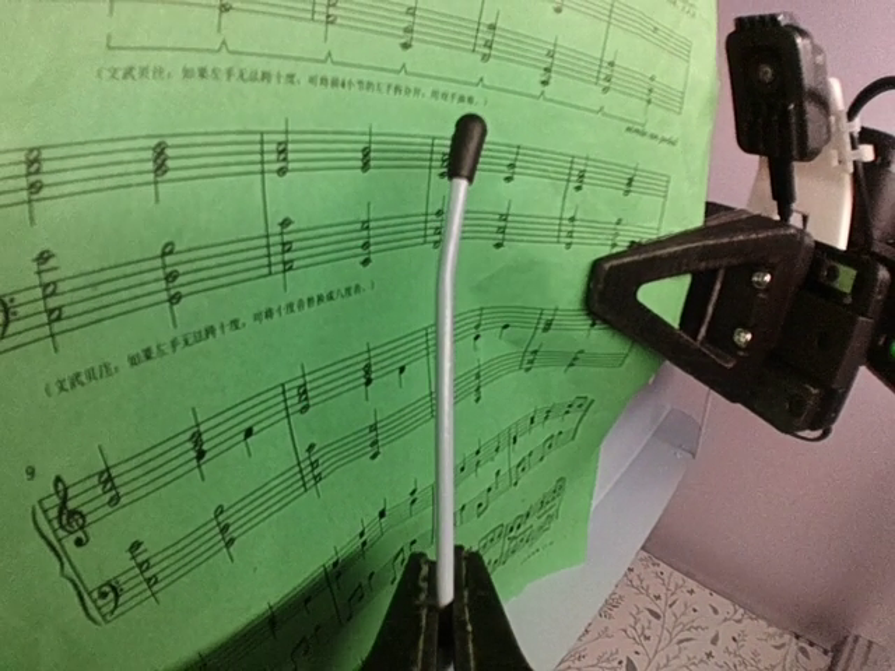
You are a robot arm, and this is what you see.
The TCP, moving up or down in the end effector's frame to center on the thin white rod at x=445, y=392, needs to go 4.1 cm up.
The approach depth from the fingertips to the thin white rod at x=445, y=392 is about 0.8 cm.
